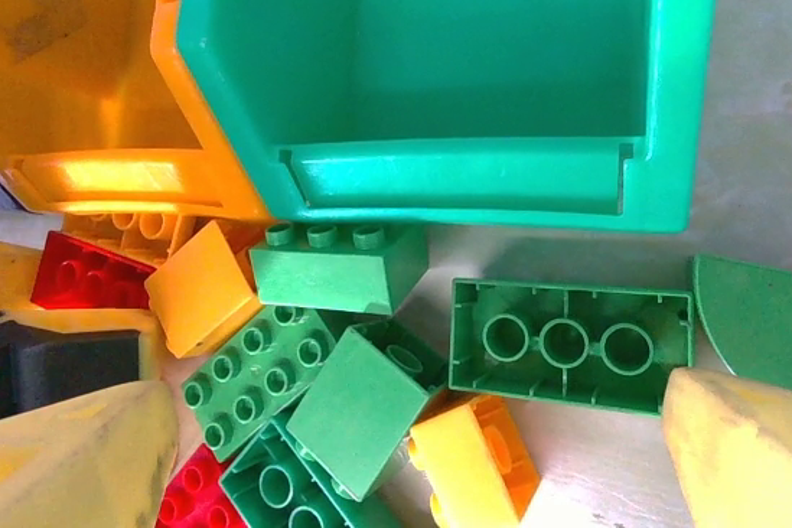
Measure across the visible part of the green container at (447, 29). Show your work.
True span: about 12.1 cm
Edge pixels: (179, 33), (710, 33)
Apparent span = 710 - 179 = 531 px
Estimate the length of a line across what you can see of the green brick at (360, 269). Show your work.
True span: about 5.5 cm
Edge pixels: (254, 268), (426, 270)
Apparent span = sqrt((426 - 254)^2 + (270 - 268)^2) = 172 px
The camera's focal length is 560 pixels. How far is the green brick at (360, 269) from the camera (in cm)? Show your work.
Depth = focal length * true span / apparent span = 560 * 5.5 / 172 = 17.9 cm
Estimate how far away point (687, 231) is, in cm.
16.3
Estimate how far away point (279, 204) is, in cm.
17.2
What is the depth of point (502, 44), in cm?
19.0
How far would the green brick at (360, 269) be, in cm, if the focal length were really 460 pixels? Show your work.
Depth = focal length * true span / apparent span = 460 * 5.5 / 172 = 14.7 cm
